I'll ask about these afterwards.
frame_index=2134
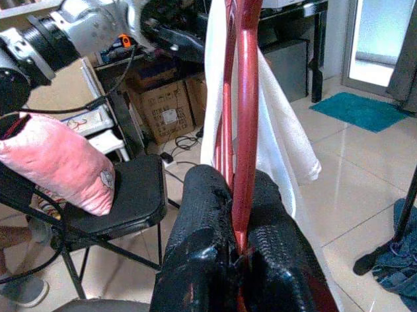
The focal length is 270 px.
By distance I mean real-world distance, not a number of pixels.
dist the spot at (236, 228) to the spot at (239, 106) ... 1 in
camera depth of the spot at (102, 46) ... 13 in
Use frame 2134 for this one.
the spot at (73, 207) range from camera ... 37 in
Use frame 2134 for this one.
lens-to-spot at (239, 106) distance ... 2 in
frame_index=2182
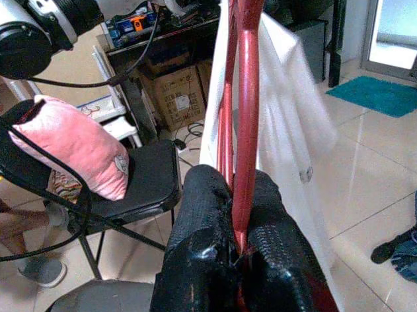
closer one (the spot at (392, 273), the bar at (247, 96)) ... the bar at (247, 96)
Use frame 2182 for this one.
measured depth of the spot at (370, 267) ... 35 in
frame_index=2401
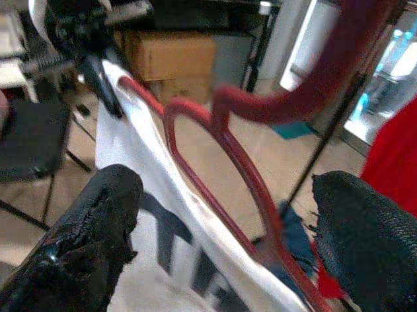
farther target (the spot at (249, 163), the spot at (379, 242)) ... the spot at (249, 163)
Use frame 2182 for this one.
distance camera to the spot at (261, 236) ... 2 in
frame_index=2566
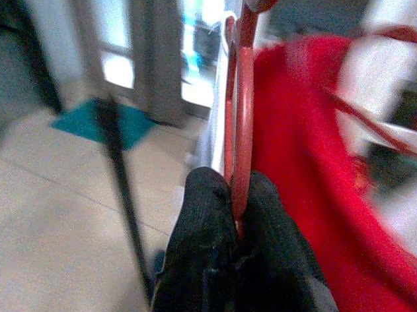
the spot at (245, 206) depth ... 3 in
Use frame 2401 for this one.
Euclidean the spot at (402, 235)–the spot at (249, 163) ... 4 in
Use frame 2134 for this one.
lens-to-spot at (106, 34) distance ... 13 in
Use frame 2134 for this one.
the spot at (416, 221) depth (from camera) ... 38 in
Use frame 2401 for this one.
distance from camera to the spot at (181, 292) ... 11 in
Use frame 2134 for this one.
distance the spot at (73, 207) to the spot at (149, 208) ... 12 in
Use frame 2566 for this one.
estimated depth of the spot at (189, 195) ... 3 in
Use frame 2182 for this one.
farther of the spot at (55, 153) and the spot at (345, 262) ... the spot at (345, 262)
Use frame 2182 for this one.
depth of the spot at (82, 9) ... 12 in
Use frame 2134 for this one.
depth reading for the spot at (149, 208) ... 34 in
